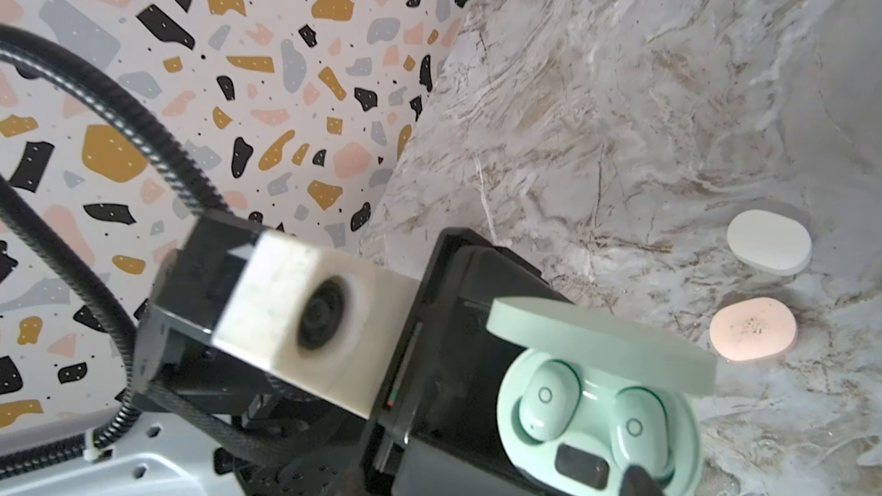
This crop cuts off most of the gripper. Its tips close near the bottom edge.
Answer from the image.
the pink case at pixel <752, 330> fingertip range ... 33.4 cm
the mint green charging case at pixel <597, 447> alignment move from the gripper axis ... 3.1 cm right / 2.8 cm down
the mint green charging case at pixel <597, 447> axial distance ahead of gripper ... 3.2 cm
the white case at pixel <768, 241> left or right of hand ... right
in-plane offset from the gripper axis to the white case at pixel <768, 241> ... 22.0 cm right / 9.9 cm down
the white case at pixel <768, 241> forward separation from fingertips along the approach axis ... 26.7 cm
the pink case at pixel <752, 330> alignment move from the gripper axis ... 19.8 cm right / 14.7 cm down
